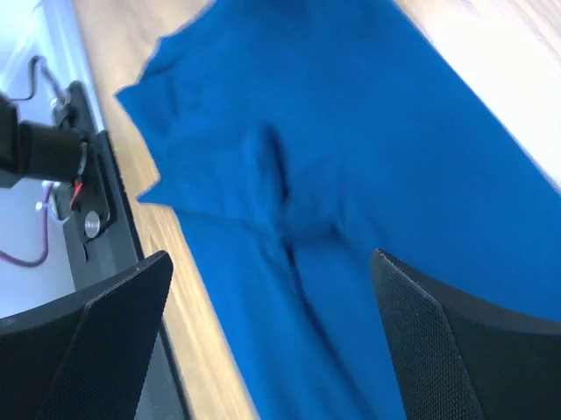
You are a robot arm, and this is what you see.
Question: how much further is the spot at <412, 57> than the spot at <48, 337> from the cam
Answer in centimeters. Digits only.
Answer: 13.1

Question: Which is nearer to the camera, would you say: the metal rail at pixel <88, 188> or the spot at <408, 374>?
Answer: spot at <408, 374>

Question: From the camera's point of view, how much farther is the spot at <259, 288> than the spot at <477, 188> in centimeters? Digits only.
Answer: 7.8

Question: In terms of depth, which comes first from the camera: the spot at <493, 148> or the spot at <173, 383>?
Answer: spot at <493, 148>

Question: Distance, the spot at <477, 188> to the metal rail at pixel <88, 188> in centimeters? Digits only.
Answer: 39.2

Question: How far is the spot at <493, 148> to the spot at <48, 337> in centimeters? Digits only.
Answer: 19.9

